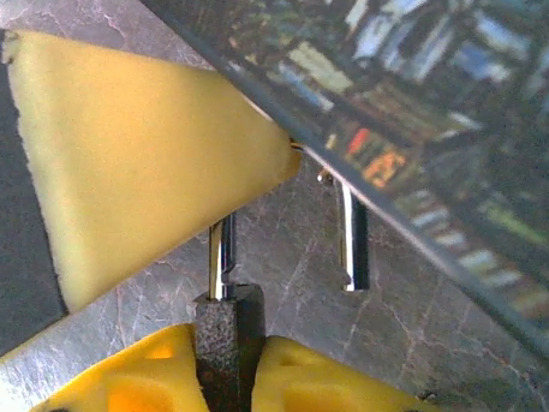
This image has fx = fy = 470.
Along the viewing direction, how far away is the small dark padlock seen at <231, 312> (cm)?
Approximately 7.7 cm.

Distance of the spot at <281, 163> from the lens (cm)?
Approximately 8.1 cm.

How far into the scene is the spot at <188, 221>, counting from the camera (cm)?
Approximately 6.8 cm.

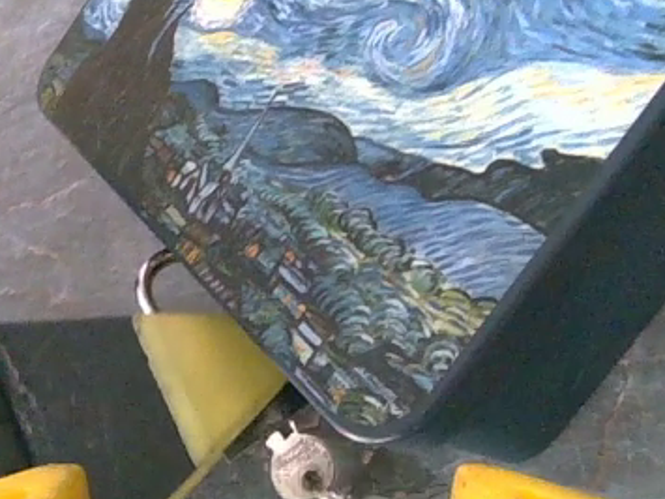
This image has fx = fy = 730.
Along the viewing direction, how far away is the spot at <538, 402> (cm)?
Approximately 15.9 cm.

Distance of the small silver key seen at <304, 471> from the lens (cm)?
Approximately 18.2 cm.

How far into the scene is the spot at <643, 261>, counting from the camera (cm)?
Approximately 15.3 cm.

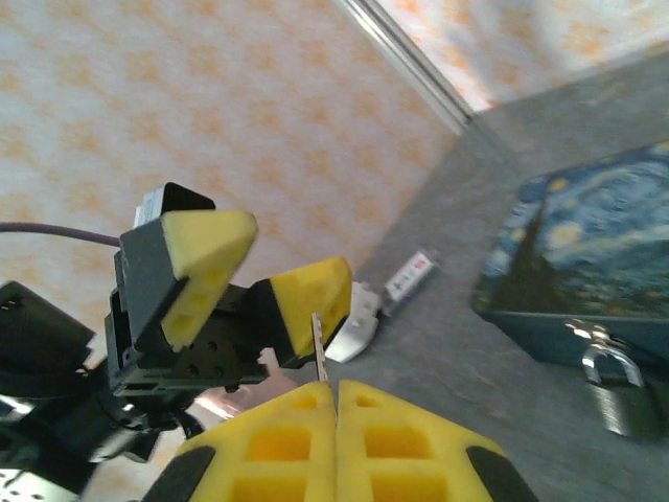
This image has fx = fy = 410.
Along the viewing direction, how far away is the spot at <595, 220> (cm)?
Approximately 25.2 cm.

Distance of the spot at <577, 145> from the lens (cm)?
Approximately 44.3 cm.

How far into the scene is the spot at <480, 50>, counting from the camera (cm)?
Approximately 64.3 cm.

